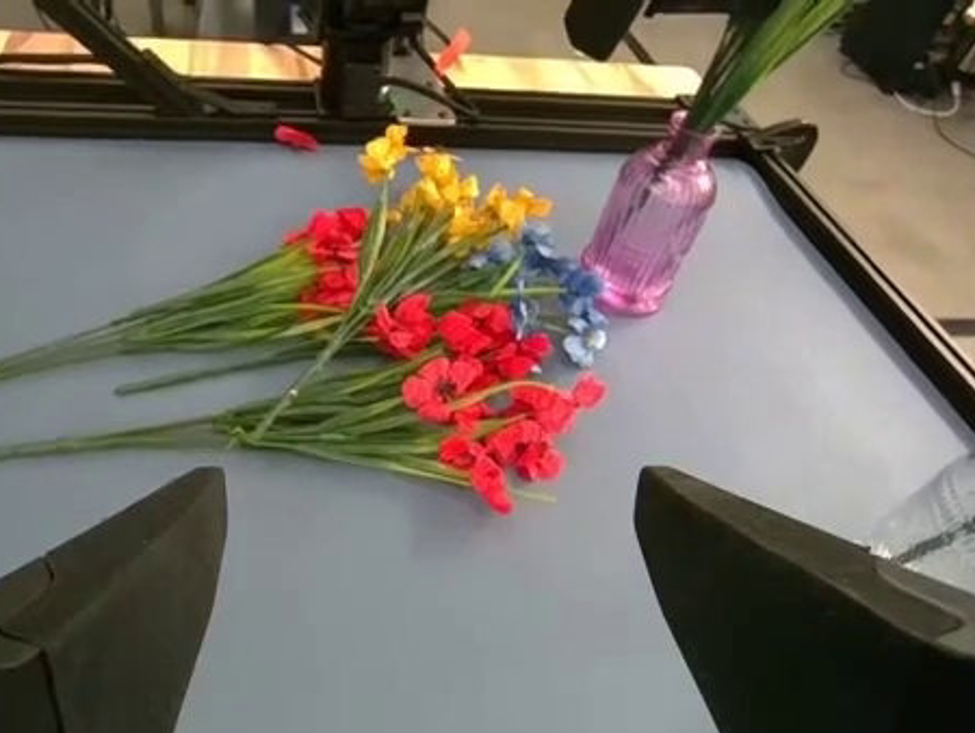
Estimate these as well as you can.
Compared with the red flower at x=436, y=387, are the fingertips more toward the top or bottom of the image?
Bottom.

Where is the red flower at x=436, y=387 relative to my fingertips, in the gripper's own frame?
1.5 cm right, 7.4 cm down and 24.8 cm forward.

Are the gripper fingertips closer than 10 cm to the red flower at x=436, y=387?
No.

